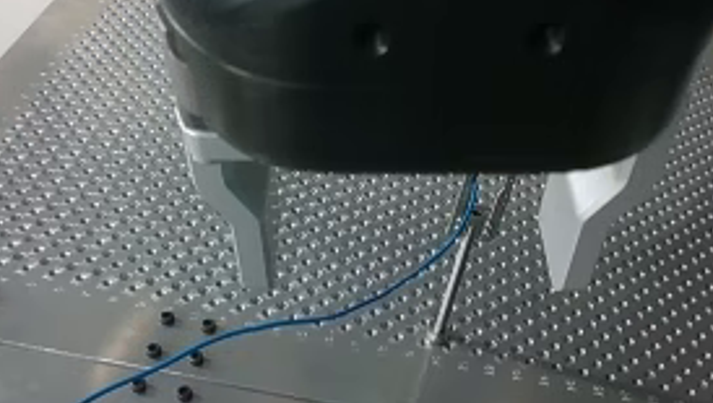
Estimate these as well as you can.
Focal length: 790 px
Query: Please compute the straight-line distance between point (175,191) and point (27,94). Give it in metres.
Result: 0.195 metres.
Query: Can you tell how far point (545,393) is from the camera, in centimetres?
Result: 56.2 centimetres.
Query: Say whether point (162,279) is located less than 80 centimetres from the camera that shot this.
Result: Yes.
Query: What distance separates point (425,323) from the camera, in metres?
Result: 0.599 metres.
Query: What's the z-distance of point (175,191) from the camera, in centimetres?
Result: 67.6 centimetres.
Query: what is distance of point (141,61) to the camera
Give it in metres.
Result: 0.823 metres.
